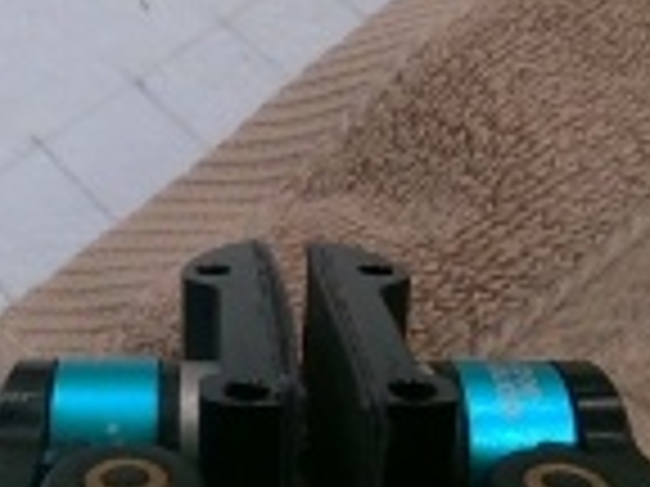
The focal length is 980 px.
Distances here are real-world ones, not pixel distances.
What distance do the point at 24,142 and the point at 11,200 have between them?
0.011 metres

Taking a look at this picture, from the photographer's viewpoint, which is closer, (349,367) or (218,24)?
(349,367)

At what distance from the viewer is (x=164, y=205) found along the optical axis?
143 millimetres

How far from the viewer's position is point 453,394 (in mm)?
80

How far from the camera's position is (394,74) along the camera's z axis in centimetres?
16.1

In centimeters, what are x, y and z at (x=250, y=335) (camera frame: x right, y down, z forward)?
(-0.7, 0.8, 8.8)

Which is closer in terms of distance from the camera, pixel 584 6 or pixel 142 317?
pixel 142 317

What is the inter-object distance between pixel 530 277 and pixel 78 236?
64 millimetres

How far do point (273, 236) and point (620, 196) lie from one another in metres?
0.051

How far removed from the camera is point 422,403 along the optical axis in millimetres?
79

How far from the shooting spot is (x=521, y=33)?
0.170 metres

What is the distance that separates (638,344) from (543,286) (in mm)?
14

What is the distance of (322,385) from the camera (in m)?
0.095

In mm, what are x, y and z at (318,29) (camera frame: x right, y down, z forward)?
(-2, -37, 172)

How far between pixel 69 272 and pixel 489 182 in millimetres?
61

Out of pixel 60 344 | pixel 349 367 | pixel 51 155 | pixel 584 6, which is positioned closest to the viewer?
pixel 349 367

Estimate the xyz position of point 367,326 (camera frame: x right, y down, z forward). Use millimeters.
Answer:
(4, 8, 90)

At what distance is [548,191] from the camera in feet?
0.478

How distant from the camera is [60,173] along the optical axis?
0.149m

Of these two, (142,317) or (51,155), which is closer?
(142,317)

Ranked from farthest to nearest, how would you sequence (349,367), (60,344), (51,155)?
1. (51,155)
2. (60,344)
3. (349,367)

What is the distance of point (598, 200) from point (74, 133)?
3.13 inches

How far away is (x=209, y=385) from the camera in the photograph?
0.081 meters
